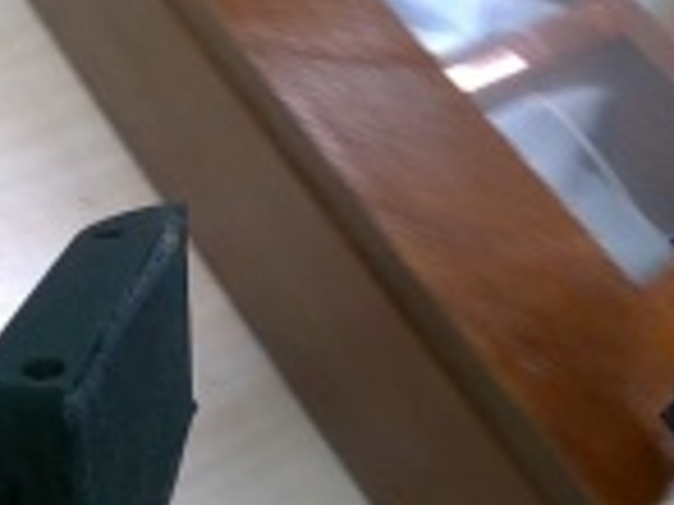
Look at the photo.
The spot at (511, 465) has a depth from the camera of 0.12m.
The spot at (135, 346) is at a depth of 0.08m.
The distance from the camera to the spot at (410, 89) is 0.13m.
